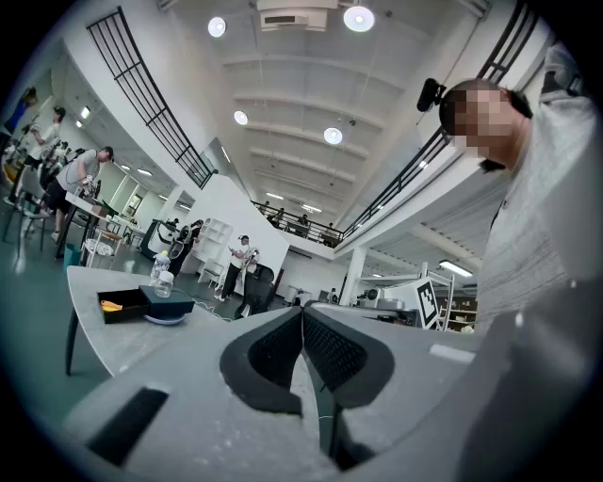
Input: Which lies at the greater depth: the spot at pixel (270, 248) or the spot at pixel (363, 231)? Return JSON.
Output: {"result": "spot at pixel (270, 248)"}
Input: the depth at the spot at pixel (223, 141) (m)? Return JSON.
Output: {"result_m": 4.58}
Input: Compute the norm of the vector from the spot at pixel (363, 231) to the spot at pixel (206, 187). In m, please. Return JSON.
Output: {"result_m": 5.34}
